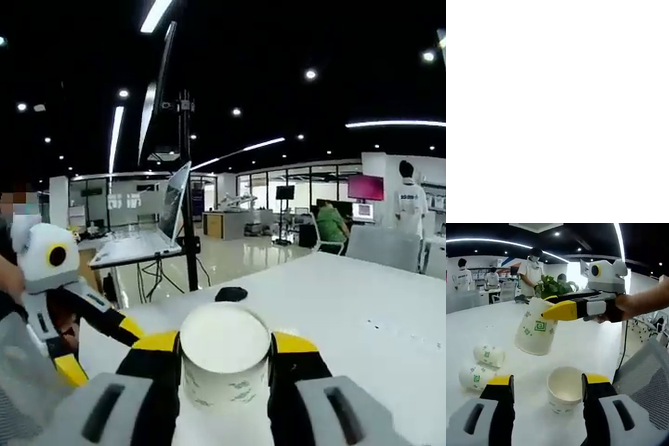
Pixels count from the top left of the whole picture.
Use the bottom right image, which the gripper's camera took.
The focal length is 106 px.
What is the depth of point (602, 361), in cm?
34.4
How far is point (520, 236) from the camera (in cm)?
299.0
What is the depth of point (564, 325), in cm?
65.4
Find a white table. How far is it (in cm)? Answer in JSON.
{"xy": [460, 330], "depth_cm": 44.3}
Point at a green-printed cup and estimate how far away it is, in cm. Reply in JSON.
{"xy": [535, 330], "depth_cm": 15.9}
